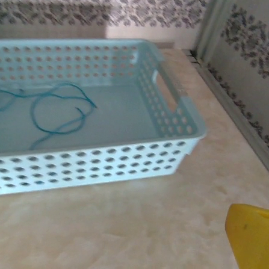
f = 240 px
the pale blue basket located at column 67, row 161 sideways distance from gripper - Left by 4.0cm.
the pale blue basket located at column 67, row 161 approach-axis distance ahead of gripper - 12.4cm.
